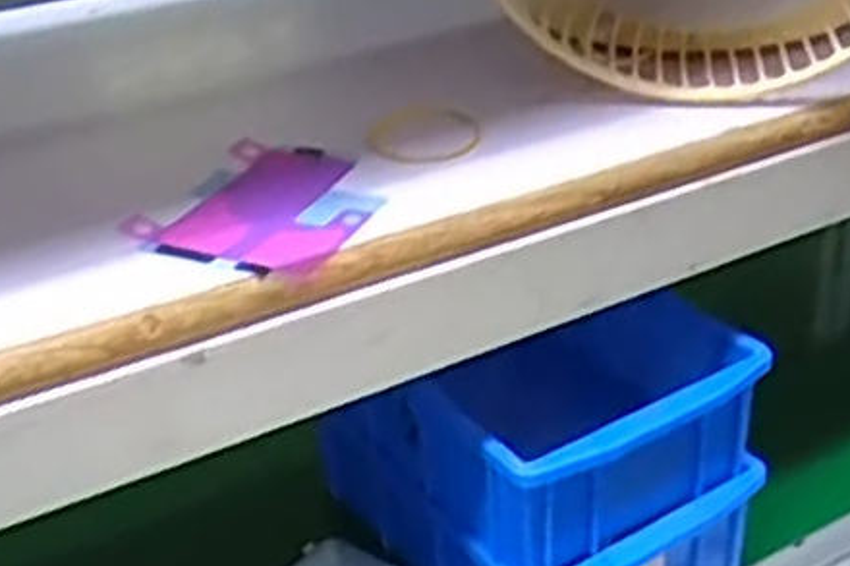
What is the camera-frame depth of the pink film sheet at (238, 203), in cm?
42.8
